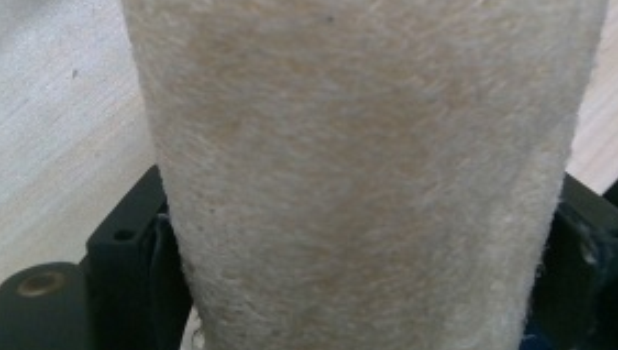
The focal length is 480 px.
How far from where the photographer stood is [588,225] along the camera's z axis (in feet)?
0.240

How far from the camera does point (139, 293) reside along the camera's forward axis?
0.228ft

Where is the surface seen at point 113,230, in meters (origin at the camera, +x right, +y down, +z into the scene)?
(-0.030, 0.008, 0.072)

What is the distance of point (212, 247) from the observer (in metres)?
0.061

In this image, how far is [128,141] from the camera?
140 mm

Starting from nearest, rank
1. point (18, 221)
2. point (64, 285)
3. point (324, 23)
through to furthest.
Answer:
point (324, 23) → point (64, 285) → point (18, 221)

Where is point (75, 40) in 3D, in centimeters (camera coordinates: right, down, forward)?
(-6.6, -3.8, 13.1)

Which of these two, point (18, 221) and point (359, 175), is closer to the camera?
point (359, 175)

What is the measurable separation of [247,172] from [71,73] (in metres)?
0.105

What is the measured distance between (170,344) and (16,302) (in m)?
0.025

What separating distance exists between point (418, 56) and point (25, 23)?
0.125 m

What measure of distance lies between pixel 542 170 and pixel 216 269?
4.2 centimetres

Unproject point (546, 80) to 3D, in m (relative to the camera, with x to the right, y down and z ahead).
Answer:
(0.024, -0.010, 0.048)

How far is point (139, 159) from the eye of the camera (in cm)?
14.2

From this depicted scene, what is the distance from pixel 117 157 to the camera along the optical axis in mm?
140

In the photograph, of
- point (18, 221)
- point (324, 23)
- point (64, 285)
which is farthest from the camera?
point (18, 221)

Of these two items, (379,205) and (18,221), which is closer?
(379,205)

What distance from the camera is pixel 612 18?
0.180 meters

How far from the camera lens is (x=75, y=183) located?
138 millimetres

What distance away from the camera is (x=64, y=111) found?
134 mm

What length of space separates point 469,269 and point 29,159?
125 mm

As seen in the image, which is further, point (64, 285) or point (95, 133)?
point (95, 133)

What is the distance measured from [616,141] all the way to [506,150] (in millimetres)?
174
